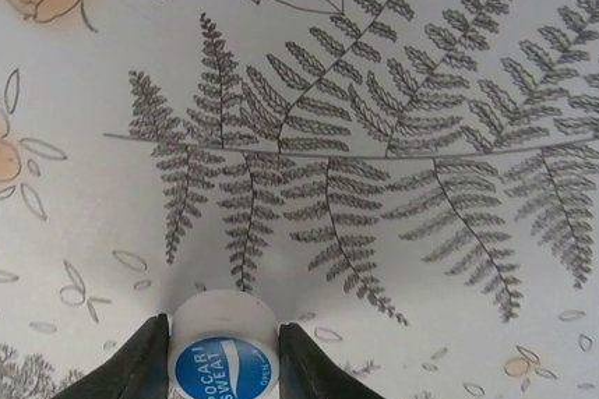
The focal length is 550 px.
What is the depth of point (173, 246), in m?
0.143
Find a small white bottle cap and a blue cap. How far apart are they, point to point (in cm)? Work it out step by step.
Small white bottle cap: at (224, 334), depth: about 13.3 cm
Blue cap: at (221, 371), depth: about 13.8 cm
Offset in the image plane: about 1.0 cm
Depth offset = 13.8 - 13.3 = 0.5 cm
Total distance = sqrt(offset in the image plane^2 + depth offset^2) = sqrt(1.0^2 + 0.5^2) = 1.1 cm
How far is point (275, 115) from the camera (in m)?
0.125
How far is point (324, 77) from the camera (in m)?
0.120
